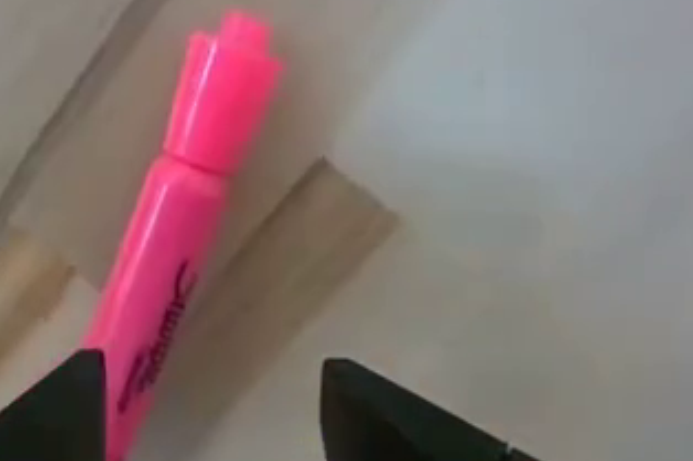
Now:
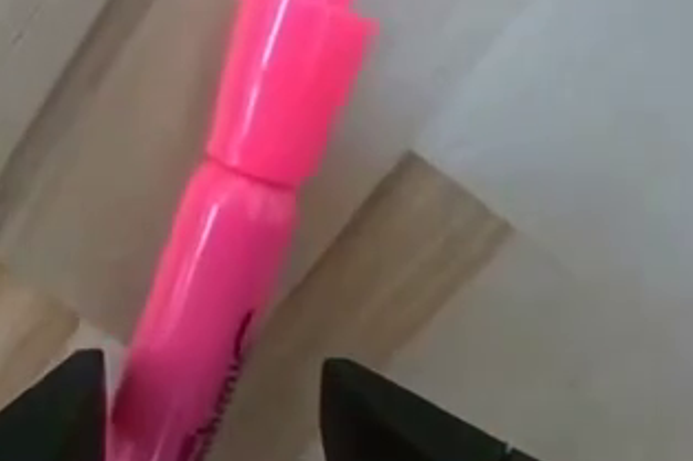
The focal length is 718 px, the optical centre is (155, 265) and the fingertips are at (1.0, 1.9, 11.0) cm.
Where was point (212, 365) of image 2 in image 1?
[159, 301]
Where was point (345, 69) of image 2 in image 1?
[261, 94]
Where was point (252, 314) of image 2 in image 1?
[189, 261]
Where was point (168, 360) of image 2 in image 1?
[129, 298]
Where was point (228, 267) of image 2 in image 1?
[174, 229]
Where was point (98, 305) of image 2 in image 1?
[86, 261]
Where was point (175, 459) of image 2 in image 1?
[129, 372]
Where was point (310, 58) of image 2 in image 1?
[232, 85]
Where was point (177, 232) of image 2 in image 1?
[140, 205]
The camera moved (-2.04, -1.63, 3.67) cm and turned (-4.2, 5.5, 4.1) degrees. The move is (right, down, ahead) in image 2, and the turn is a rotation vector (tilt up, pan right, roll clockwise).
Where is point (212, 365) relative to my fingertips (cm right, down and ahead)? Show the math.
In image 1: (159, 301)
Lens distortion: small
Corrected for the turn = (159, 301) rotated by (4.2, -5.5, -4.1) degrees = (91, 250)
Disparity in x = 91 - 212 = -121 px
Pixels from centre = 91 - 155 = -64 px
Depth = (focal length × move right - pixels from centre × move ahead) / disparity = (718 × (-2.04) - (-64) × 3.67) / (-121) = (-1464.72 - (-234.88)) / (-121) = -1229.84 / (-121) = 10.2 cm
Right of the camera = (x - centre x) × depth / focal length = (212 - 155) × 10.2 / 718 = 0.8 cm
Down from the camera = (y - centre y) × depth / focal length = (365 - 265) × 10.2 / 718 = 1.4 cm
From the fingertips = (right, down, depth) - fingertips = (0.8, 1.4, 10.2) - (1.0, 1.9, 11.0) = (-0.2, -0.5, -0.8) cm
Would closing now pinch that exact spot? yes
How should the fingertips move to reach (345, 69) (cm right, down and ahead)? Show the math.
In image 1: (261, 94)
Lens distortion: small
Corrected for the turn = (261, 94) rotated by (4.2, -5.5, -4.1) degrees = (178, 34)
Disparity in x = 178 - 345 = -167 px
Pixels from centre = 178 - 155 = 23 px
Depth = (focal length × move right - pixels from centre × move ahead) / disparity = (718 × (-2.04) - 23 × 3.67) / (-167) = (-1464.72 - 84.41) / (-167) = -1549.13 / (-167) = 9.3 cm
Right of the camera = (x - centre x) × depth / focal length = (345 - 155) × 9.3 / 718 = 2.5 cm
Down from the camera = (y - centre y) × depth / focal length = (69 - 265) × 9.3 / 718 = -2.5 cm
From the fingertips = (right, down, depth) - fingertips = (2.5, -2.5, 9.3) - (1.0, 1.9, 11.0) = (1.5, -4.4, -1.7) cm
Would closing now pinch that exact spot? no
